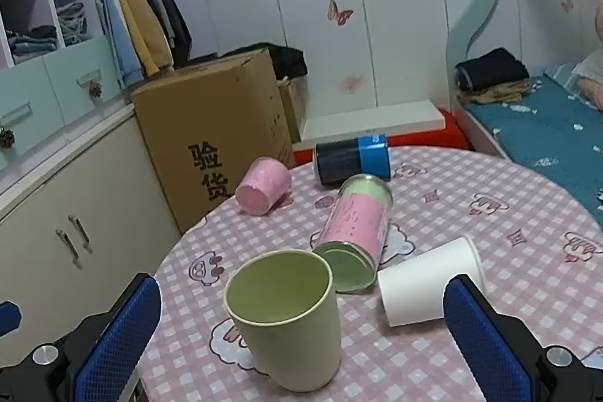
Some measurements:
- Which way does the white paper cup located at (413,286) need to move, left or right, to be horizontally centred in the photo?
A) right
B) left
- B) left
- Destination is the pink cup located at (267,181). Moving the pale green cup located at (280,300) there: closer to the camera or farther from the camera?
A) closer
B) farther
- B) farther
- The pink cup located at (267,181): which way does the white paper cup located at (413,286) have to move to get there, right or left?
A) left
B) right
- A) left
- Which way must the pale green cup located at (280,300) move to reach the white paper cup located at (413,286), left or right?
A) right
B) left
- A) right
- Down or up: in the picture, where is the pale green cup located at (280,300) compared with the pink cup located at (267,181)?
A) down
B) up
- A) down
